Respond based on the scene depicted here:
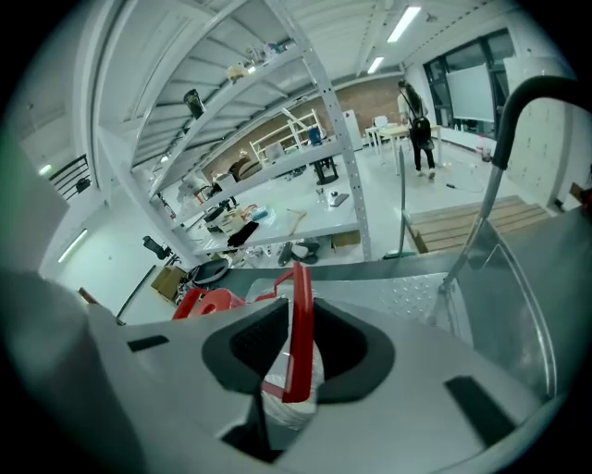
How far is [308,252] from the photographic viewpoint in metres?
1.210

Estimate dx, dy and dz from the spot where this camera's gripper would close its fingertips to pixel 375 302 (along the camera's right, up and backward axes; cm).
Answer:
(32.6, -23.8, -38.7)

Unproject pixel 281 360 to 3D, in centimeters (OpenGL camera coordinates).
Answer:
(-6.4, -52.2, -44.2)

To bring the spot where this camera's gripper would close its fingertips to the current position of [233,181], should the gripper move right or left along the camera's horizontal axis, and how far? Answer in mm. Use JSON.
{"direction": "left", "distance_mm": 399}

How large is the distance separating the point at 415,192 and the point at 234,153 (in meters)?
7.081

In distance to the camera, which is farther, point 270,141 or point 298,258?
point 270,141

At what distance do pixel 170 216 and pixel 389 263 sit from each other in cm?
213.4

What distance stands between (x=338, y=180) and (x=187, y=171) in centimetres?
271.0

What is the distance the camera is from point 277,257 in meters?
1.437

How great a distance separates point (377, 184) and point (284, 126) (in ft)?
14.271

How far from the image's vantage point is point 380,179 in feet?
7.411

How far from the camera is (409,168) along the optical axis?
2113mm

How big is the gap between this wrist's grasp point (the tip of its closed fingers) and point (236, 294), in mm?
1217

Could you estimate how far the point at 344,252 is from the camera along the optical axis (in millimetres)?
1140

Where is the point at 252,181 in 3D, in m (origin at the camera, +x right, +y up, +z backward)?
(-0.239, 0.266, -0.710)

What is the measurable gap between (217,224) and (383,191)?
241.4 centimetres

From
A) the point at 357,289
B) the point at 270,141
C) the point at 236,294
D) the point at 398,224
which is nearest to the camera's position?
the point at 357,289

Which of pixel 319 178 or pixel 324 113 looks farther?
pixel 324 113

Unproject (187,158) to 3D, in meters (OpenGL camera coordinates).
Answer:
(-0.936, 0.617, -0.924)

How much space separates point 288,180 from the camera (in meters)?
4.542

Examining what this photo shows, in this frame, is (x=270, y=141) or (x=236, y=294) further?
(x=270, y=141)

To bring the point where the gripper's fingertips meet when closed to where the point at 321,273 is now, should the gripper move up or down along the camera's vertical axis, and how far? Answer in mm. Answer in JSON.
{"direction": "down", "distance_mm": 231}

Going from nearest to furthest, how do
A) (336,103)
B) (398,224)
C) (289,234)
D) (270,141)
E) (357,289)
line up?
(336,103), (357,289), (289,234), (398,224), (270,141)

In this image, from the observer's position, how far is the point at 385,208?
165.0cm

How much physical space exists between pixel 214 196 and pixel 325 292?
0.911m

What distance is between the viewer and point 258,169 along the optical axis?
0.745 meters

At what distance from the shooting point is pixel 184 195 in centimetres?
121.2
